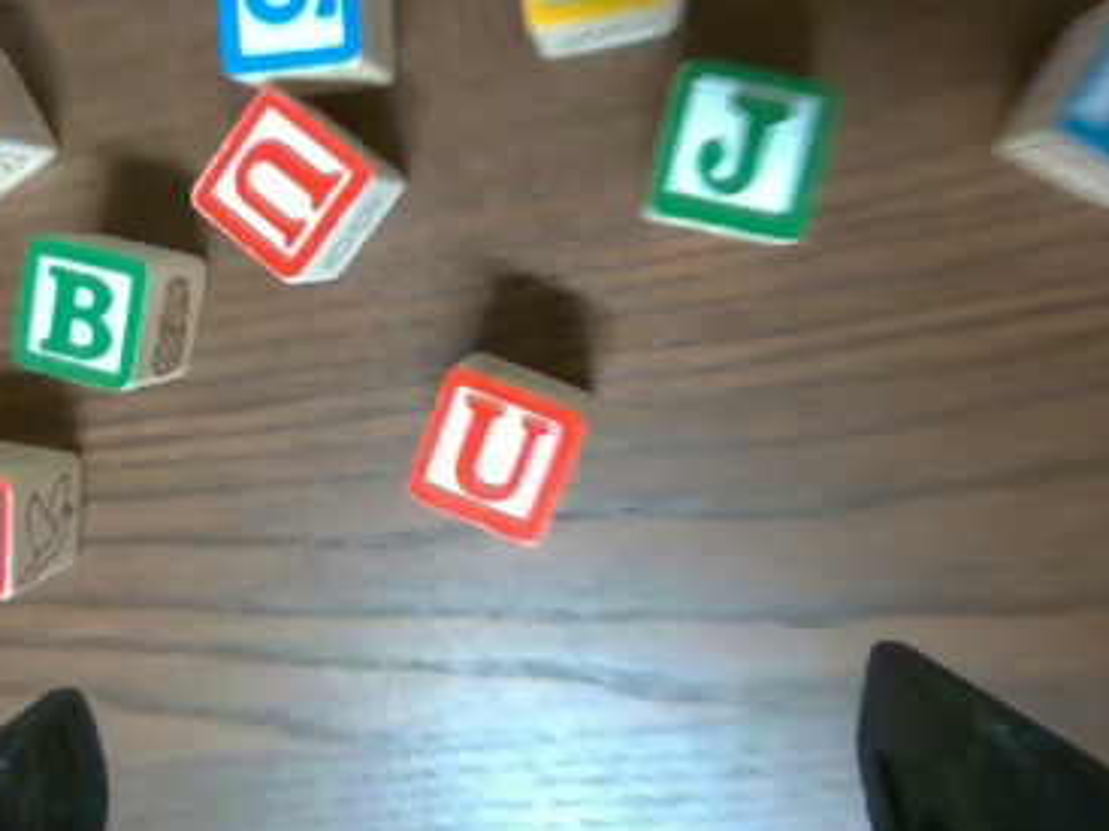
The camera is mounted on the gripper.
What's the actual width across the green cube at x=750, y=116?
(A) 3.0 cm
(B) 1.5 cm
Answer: A
